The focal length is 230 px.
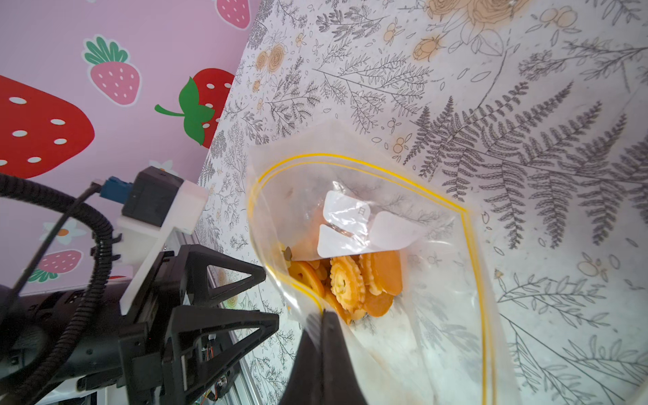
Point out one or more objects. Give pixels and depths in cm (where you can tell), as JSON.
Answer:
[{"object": "ziploc bag", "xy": [439, 316], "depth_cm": 18.0}, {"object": "cookies", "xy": [349, 281]}]

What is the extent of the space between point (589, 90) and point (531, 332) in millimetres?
142

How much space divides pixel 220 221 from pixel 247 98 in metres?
0.21

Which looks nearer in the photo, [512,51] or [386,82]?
[512,51]

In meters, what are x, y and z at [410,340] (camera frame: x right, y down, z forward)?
(0.072, 0.106, 0.193)

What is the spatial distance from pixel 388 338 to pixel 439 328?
0.151 ft

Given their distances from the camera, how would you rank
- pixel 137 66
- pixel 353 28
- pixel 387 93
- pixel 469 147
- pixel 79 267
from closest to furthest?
pixel 469 147 → pixel 387 93 → pixel 353 28 → pixel 137 66 → pixel 79 267

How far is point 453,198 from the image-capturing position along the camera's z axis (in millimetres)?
180

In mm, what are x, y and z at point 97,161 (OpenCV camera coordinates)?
(-440, -75, 436)

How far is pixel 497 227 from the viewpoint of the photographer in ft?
0.53

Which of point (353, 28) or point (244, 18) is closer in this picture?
point (353, 28)

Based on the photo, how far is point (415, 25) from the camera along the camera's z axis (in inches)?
8.27

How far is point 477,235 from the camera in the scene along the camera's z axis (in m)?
0.17

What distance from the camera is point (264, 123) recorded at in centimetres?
35.6

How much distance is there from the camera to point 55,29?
31.9 cm

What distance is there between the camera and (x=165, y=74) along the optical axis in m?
0.42

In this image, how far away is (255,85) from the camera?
381 mm

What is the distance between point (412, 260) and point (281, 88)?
28.0 centimetres
